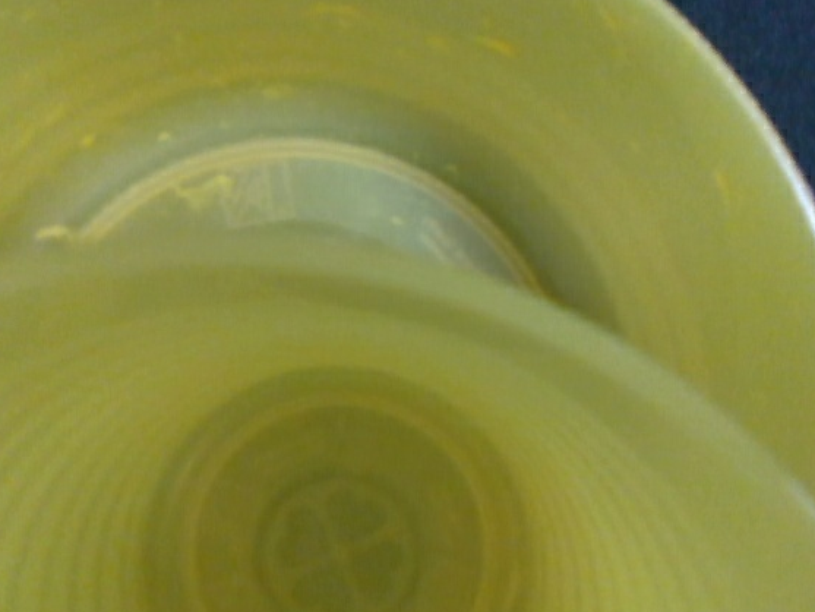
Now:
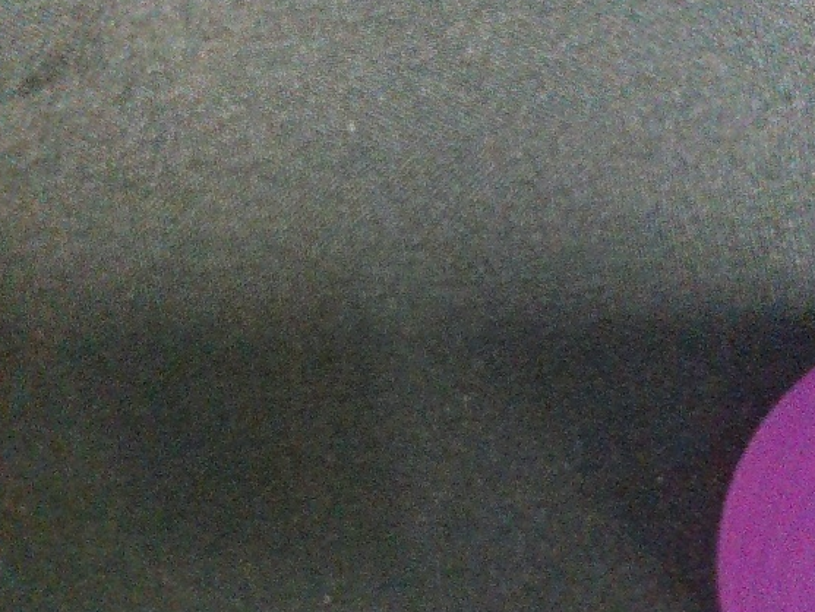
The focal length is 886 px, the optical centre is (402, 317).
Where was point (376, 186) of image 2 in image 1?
out of view
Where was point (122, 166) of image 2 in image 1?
out of view
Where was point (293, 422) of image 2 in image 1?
out of view
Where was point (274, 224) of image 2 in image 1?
out of view
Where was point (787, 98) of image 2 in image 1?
out of view
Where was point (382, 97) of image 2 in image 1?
out of view
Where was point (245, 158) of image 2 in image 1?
out of view
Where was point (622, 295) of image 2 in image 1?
out of view
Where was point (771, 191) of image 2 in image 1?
out of view
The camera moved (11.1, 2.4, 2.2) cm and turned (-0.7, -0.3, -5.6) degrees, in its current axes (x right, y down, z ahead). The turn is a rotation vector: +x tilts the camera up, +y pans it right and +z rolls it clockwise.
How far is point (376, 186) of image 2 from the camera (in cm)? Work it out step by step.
In image 1: out of view, so can't triangulate
Estimated depth: about 10.9 cm
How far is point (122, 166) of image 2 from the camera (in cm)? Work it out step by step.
In image 1: out of view, so can't triangulate
Estimated depth: about 10.9 cm
